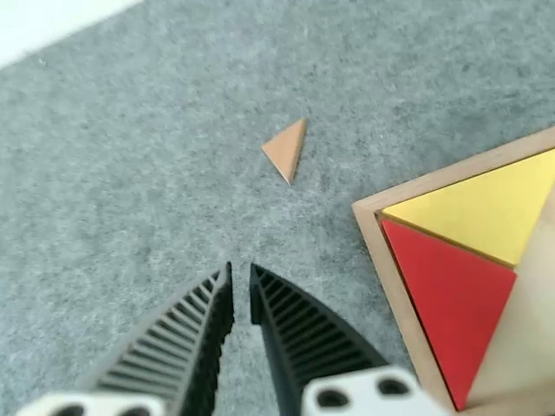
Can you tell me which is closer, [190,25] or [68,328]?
[68,328]

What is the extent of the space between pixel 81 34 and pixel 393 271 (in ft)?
1.095

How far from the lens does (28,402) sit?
25.7cm

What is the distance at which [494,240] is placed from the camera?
0.610 feet

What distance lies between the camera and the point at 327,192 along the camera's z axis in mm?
228

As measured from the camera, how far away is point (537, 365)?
16.7cm

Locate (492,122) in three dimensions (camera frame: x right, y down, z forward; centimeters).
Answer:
(11.4, -4.6, 20.6)

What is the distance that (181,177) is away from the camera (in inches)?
10.50

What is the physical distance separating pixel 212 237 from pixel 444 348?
0.142m

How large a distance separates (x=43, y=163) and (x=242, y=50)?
0.184 m

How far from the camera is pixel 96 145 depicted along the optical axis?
0.303 meters

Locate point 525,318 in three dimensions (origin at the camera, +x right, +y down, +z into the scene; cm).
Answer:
(11.1, 4.8, 17.4)

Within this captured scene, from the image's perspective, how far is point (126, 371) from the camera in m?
0.080

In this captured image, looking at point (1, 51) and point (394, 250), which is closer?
point (394, 250)

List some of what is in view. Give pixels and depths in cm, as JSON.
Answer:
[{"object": "tan triangle", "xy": [286, 149], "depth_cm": 24.1}]

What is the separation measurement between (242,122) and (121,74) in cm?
12.5

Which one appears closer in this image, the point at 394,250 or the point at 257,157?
the point at 394,250

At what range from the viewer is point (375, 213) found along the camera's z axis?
21.2cm
